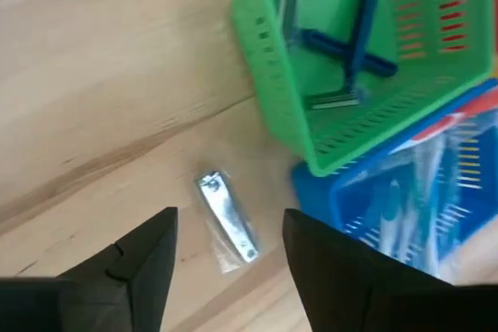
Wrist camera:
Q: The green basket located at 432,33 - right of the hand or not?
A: yes
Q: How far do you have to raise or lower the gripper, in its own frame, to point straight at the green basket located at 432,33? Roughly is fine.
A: up: 3 inches
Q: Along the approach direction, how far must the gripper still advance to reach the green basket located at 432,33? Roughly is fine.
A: 5 inches
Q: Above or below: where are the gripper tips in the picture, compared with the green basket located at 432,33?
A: below
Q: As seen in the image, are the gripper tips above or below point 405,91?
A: below
